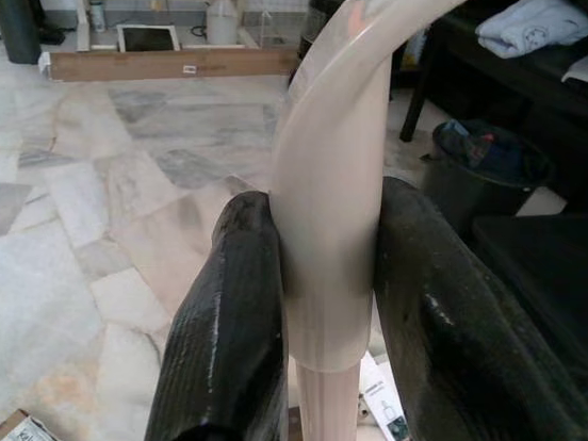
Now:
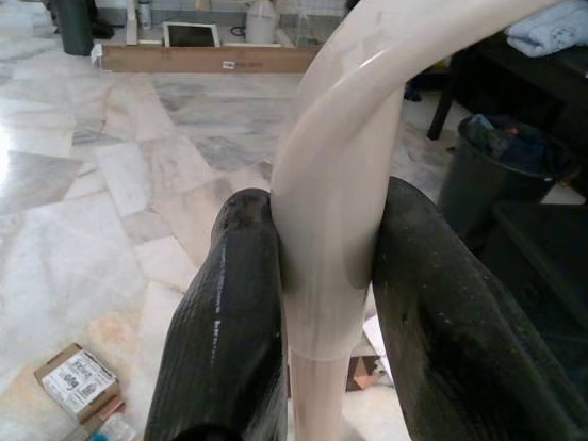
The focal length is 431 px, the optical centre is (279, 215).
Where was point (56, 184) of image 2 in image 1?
[1, 215]
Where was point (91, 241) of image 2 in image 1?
[40, 280]
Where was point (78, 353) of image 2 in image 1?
[24, 421]
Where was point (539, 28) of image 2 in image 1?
[511, 28]
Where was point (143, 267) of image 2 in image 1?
[100, 307]
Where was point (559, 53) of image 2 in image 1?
[532, 54]
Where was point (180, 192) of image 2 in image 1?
[140, 216]
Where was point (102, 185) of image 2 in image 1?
[53, 213]
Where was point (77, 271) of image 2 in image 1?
[24, 317]
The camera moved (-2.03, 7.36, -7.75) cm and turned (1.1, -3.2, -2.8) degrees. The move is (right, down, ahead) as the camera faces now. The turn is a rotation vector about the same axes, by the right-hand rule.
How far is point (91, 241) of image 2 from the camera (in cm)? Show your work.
Same point in image 1: (40, 280)
Lens distortion: small
Without the rotation = (40, 280) rotated by (-1.1, 3.2, 2.8) degrees = (67, 276)
Shift in y = 276 − 241 = 35 px
Pixels from centre = 276 − 215 = 61 px
Depth = (focal length × move down − pixels from centre × move ahead) / shift = (431 × 7.36 − 61 × (-7.75)) / 35 = (3172.16 − (-472.75)) / 35 = 3644.91 / 35 = 104.1 cm
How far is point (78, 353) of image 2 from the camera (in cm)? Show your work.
Same point in image 1: (24, 421)
Lens distortion: small
Without the rotation = (24, 421) rotated by (-1.1, 3.2, 2.8) degrees = (44, 413)
Shift in y = 413 − 353 = 60 px
Pixels from centre = 413 − 215 = 198 px
Depth = (focal length × move down − pixels from centre × move ahead) / shift = (431 × 7.36 − 198 × (-7.75)) / 60 = (3172.16 − (-1534.5)) / 60 = 4706.66 / 60 = 78.4 cm
